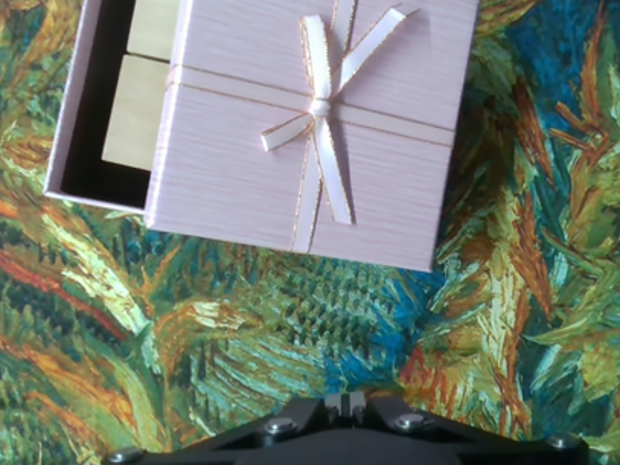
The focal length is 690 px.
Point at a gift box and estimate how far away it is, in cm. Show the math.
Pixel: (311, 75)
Endpoints: (73, 60), (453, 128)
Apparent size = sqrt((453 - 73)**2 + (128 - 60)**2) = 386 px
Physical size ~ 20.3 cm
Distance from the camera = focal length * physical size / apparent size = 690 * 20.3 / 386 = 36.3 cm
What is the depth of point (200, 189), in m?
0.33
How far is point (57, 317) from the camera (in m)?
0.42
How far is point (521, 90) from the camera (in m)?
0.43
